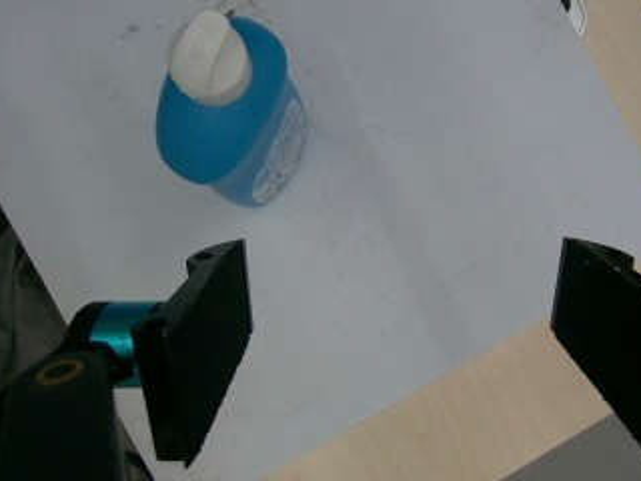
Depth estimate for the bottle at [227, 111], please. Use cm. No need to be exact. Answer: The camera is separated from the bottle at [227, 111] by 20 centimeters.
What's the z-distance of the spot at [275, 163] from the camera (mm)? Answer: The spot at [275, 163] sits 294 millimeters from the camera.
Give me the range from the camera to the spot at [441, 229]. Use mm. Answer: The spot at [441, 229] sits 367 millimeters from the camera.
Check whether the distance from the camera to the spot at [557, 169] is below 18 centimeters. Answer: no
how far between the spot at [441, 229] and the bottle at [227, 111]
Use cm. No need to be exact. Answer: The Euclidean distance from the spot at [441, 229] to the bottle at [227, 111] measures 23 centimeters.
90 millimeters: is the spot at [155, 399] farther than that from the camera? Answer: no
